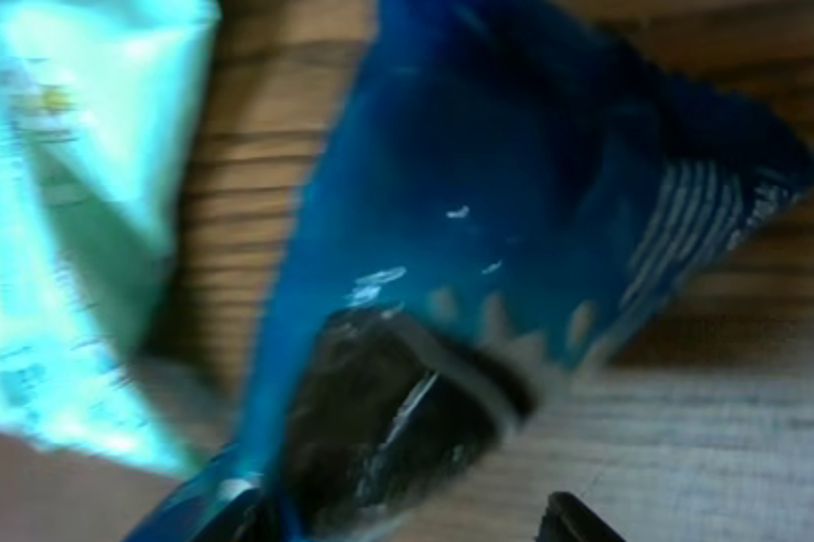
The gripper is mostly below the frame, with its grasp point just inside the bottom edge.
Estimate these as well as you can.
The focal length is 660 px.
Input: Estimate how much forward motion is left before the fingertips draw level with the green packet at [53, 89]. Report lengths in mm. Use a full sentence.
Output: The approach depth from the fingertips to the green packet at [53, 89] is about 32 mm.
